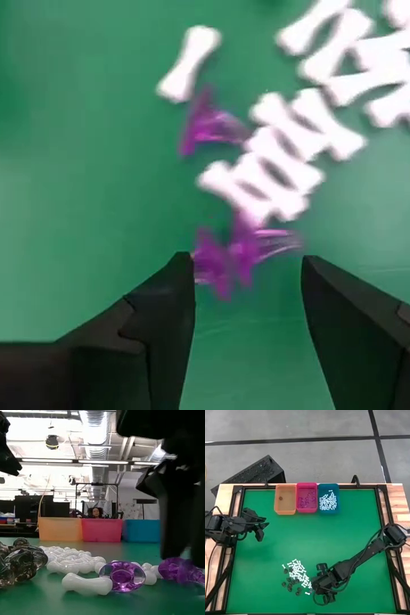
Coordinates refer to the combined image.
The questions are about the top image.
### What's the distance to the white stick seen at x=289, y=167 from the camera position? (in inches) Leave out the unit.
4.5

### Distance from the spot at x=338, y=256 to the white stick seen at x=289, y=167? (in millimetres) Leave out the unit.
32

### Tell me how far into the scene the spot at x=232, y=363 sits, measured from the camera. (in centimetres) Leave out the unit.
11.9

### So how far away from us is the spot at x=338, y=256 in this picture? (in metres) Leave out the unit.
0.115

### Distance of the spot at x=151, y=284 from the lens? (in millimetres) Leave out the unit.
83

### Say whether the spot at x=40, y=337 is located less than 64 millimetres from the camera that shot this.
No

